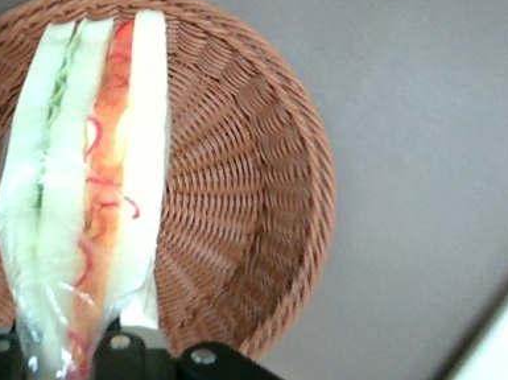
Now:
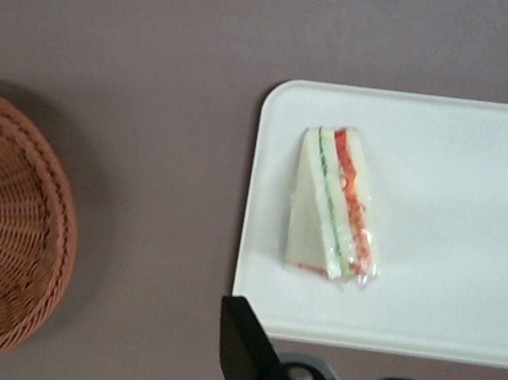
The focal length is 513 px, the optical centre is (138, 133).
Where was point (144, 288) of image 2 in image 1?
[309, 374]
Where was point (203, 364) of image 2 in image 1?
out of view
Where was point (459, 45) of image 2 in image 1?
out of view
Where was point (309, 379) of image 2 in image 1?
on the gripper
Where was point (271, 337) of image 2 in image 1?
out of view
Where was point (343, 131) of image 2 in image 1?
out of view
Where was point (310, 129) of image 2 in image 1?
out of view
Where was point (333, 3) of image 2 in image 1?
out of view
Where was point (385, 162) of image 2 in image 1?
out of view
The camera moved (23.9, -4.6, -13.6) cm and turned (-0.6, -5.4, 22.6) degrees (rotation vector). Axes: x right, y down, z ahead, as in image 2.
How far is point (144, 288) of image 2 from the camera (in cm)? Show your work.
Match in image 1: (309, 374)
Lens distortion: small
With the camera's turn undone = (309, 374) rotated by (0.6, 5.4, -22.6) degrees = (446, 281)
Disparity in x = 446 − 144 = 302 px
Pixels from centre = 446 − 138 = 308 px
Depth = (focal length × move right − pixels from centre × move ahead) / disparity = (513 × 23.9 − 308 × (-13.6)) / 302 = (12260.7 − (-4188.8)) / 302 = 16449.5 / 302 = 54.5 cm
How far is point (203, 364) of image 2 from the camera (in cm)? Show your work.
Match in image 1: out of view, so can't triangulate
Depth by eye ≈ 55.4 cm
